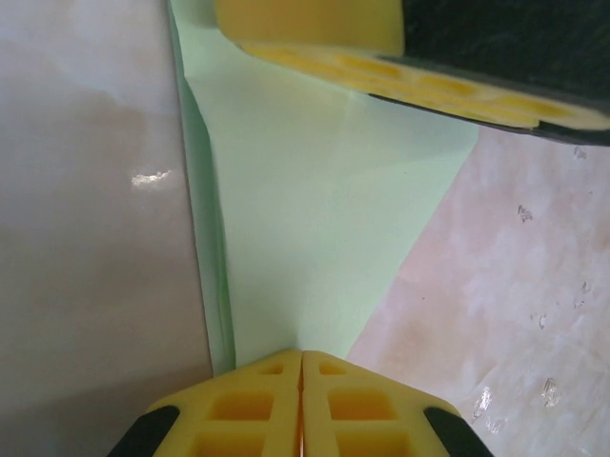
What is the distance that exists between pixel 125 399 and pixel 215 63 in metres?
0.07

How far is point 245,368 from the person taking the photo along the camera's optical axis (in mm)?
79

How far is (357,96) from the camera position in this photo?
0.10 metres

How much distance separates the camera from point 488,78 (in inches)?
1.43

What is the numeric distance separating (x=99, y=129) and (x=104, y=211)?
14mm

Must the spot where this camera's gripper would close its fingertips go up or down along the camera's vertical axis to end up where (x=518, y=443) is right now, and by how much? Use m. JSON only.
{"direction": "down", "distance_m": 0.063}

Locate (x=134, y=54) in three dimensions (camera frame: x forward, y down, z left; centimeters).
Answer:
(6.6, -3.2, 2.9)

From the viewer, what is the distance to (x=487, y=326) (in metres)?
0.14

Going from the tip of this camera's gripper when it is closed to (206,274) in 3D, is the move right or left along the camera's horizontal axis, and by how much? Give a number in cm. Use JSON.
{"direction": "left", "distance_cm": 2.0}

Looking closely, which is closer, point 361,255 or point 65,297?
point 65,297

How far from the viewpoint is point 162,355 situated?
0.08m

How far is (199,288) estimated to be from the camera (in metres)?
0.08

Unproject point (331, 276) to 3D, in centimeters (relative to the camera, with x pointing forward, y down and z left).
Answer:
(9.7, 1.2, -0.8)

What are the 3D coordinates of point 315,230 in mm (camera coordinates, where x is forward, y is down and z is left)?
(93, 0, -4)

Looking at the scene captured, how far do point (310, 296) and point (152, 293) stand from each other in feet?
0.13

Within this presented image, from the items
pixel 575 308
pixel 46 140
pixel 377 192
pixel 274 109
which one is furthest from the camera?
pixel 575 308

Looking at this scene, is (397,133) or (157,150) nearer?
(157,150)

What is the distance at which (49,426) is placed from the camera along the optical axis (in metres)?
0.07

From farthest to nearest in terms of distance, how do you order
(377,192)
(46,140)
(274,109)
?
(377,192) → (274,109) → (46,140)

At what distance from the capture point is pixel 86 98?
0.207 feet

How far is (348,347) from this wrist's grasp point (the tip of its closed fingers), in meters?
0.02

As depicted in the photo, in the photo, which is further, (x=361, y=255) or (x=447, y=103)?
(x=361, y=255)

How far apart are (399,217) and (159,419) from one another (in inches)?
3.12

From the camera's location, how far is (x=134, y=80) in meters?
0.07

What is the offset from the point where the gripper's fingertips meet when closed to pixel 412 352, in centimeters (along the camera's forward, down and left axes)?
(2.6, 0.4, -3.5)

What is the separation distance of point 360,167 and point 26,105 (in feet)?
0.23
